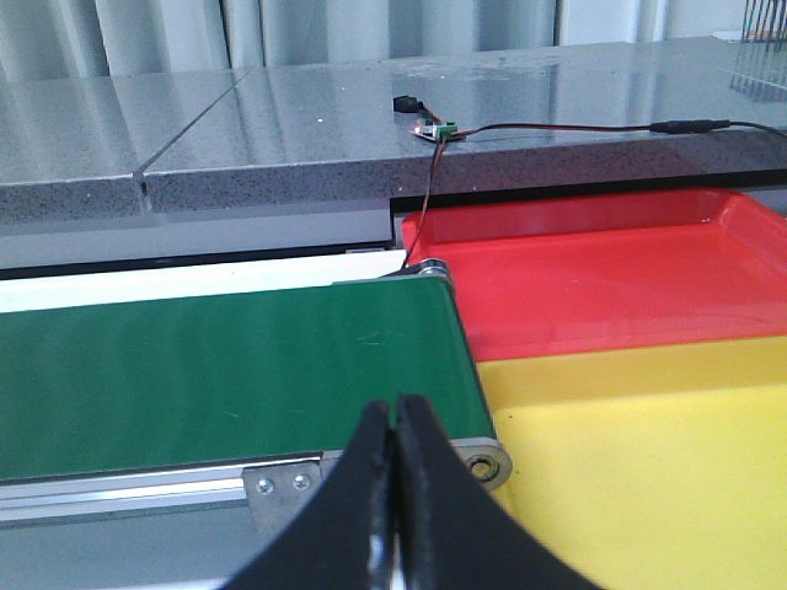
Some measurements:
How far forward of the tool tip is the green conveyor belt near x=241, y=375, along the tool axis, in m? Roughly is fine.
It's 0.18 m.

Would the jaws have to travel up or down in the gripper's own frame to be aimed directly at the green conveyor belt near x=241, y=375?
Shift down.

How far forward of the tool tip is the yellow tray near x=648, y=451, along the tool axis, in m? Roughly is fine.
It's 0.19 m.

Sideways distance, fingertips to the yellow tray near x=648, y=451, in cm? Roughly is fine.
Looks like 14 cm to the right.

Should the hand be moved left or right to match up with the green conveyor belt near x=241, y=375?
That's left.

